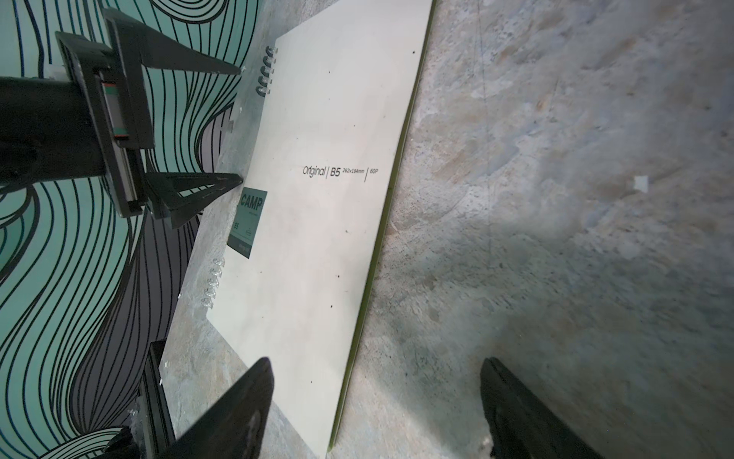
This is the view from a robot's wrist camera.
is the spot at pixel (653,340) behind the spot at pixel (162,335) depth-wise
no
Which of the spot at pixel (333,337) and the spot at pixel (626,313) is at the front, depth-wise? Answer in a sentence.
When the spot at pixel (333,337) and the spot at pixel (626,313) are compared by distance to the camera, the closer is the spot at pixel (626,313).
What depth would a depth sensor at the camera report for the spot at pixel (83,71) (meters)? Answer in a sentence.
From the look of it, the spot at pixel (83,71) is 0.150 m from the camera.
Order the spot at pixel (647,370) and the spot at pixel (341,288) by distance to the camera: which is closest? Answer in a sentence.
Of the spot at pixel (647,370) and the spot at pixel (341,288), the camera is closer to the spot at pixel (647,370).
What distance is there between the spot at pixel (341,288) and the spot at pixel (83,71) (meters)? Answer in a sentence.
Between the spot at pixel (341,288) and the spot at pixel (83,71), the distance is 0.191 m.
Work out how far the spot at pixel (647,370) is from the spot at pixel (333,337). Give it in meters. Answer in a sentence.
The straight-line distance between the spot at pixel (647,370) and the spot at pixel (333,337) is 0.127 m.
